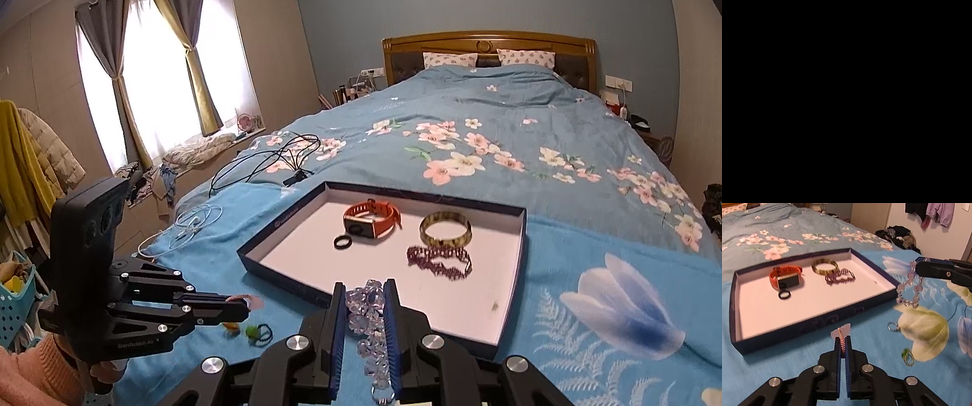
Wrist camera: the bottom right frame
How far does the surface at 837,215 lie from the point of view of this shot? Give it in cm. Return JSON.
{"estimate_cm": 225.9}
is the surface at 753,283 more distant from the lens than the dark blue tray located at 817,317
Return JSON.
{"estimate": true}
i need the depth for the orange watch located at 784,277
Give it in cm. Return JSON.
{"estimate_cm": 23.8}
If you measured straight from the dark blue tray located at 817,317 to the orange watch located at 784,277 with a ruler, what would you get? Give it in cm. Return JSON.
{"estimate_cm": 11.4}
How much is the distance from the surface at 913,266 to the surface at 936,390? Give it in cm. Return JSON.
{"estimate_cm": 17.6}
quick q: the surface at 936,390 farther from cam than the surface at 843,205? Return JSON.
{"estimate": false}
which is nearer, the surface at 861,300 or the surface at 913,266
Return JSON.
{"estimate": "surface at 913,266"}
